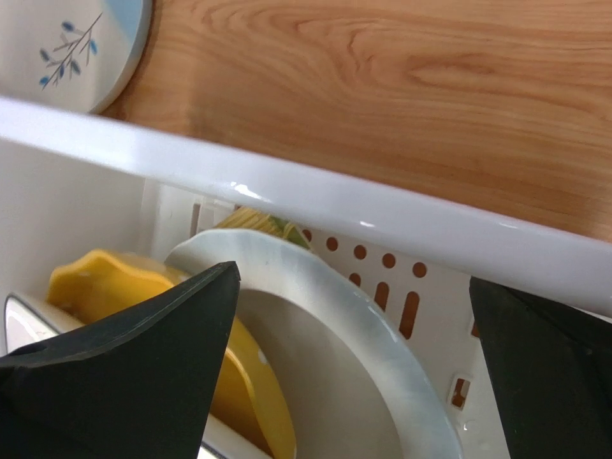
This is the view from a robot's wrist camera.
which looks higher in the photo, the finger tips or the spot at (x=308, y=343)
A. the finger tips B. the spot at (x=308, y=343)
A. the finger tips
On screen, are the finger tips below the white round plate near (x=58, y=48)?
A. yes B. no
A. yes
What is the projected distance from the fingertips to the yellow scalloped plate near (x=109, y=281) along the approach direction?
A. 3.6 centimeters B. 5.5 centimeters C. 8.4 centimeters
A. 3.6 centimeters
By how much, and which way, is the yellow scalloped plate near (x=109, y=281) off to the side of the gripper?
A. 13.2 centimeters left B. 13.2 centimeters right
A. 13.2 centimeters left
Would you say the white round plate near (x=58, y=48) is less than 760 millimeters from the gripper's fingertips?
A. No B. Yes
B. Yes
